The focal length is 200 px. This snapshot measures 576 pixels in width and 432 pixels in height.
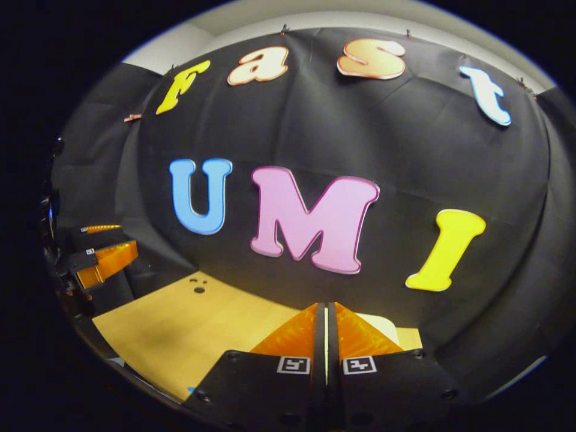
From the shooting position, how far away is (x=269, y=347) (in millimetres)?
79

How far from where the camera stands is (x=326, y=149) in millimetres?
445

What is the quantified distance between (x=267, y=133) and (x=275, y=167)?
0.379 ft

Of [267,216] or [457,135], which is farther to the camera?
[267,216]

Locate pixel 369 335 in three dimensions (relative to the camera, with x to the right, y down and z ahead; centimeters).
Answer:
(4.3, 7.8, 8.3)

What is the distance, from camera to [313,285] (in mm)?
590

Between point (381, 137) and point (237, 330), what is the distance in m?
0.816

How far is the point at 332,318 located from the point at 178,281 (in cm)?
97.0

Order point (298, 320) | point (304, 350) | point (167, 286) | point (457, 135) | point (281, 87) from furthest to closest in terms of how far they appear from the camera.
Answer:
point (167, 286), point (281, 87), point (457, 135), point (298, 320), point (304, 350)

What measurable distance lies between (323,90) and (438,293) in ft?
2.510

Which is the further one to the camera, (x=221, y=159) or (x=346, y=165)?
(x=221, y=159)

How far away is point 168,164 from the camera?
64.4cm

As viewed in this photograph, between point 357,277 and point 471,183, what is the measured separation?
44.5cm

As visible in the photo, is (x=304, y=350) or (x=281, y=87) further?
(x=281, y=87)

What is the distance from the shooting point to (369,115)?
38.3 centimetres

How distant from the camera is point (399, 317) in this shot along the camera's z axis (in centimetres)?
50.7

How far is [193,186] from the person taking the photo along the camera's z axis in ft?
2.051

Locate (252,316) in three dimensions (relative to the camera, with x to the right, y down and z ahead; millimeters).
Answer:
(-158, 442, 662)

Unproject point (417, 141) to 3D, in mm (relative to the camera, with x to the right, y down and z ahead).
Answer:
(297, -210, 351)

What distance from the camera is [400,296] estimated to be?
47.5cm

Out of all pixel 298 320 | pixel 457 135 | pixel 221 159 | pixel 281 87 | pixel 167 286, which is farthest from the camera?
pixel 167 286

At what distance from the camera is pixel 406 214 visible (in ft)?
1.331

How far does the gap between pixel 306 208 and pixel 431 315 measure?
0.617 meters
